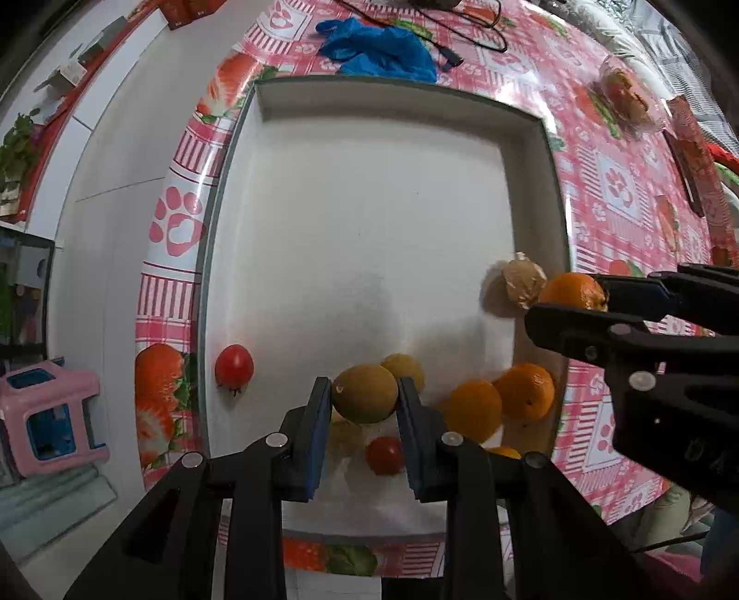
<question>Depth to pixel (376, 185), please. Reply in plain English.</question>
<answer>16.6 cm, roughly.</answer>
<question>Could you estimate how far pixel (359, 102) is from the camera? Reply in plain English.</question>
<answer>Pixel (359, 102) sits about 15.8 cm away.</answer>
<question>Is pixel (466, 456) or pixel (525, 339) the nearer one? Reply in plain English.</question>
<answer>Pixel (466, 456) is nearer the lens.</answer>
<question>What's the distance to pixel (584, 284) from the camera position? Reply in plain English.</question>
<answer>I'd estimate 9.3 cm.</answer>
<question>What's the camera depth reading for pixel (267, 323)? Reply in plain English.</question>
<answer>Depth: 16.1 cm.</answer>
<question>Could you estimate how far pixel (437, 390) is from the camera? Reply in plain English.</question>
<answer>It's roughly 16.3 cm from the lens.</answer>
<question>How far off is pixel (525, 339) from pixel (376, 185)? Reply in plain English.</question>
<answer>Just about 13.9 cm.</answer>
